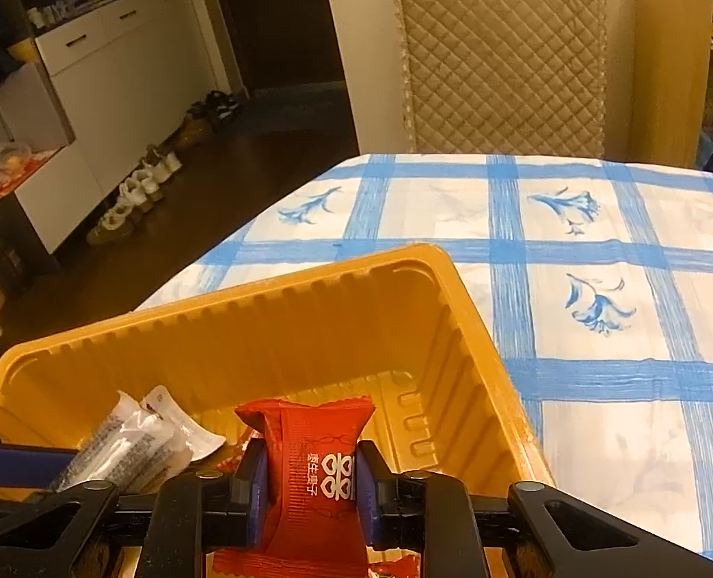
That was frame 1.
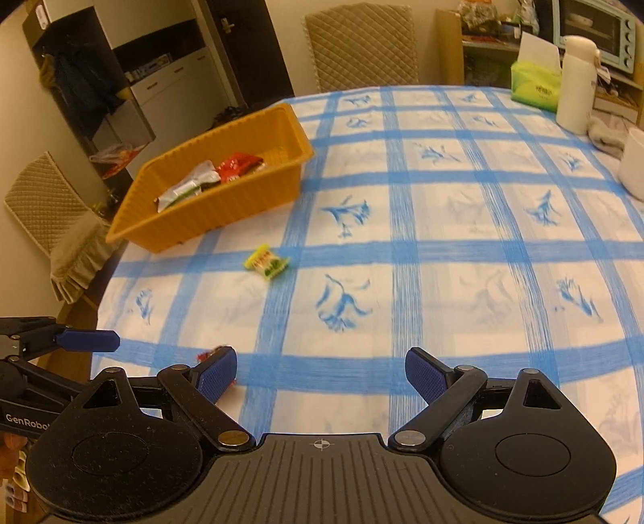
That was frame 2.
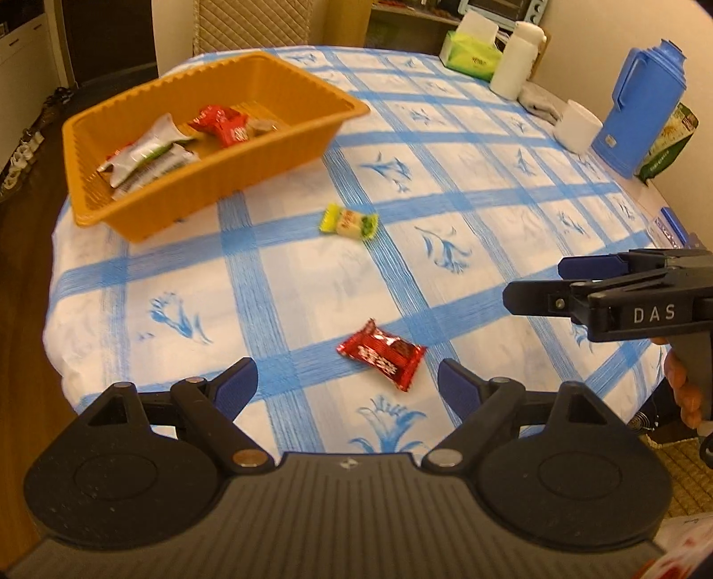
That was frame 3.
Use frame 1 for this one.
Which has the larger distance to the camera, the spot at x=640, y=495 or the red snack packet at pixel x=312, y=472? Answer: the spot at x=640, y=495
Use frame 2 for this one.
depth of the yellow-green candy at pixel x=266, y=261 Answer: roughly 0.288 meters
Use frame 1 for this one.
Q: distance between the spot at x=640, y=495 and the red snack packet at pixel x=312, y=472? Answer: roughly 0.181 meters
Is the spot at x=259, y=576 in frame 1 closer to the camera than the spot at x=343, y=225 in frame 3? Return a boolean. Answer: true
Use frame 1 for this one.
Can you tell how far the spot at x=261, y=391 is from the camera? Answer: roughly 0.287 meters
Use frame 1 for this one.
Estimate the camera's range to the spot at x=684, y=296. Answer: roughly 0.301 meters
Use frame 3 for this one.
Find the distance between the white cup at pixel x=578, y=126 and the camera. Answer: roughly 0.450 meters
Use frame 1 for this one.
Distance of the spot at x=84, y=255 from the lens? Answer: roughly 1.924 meters
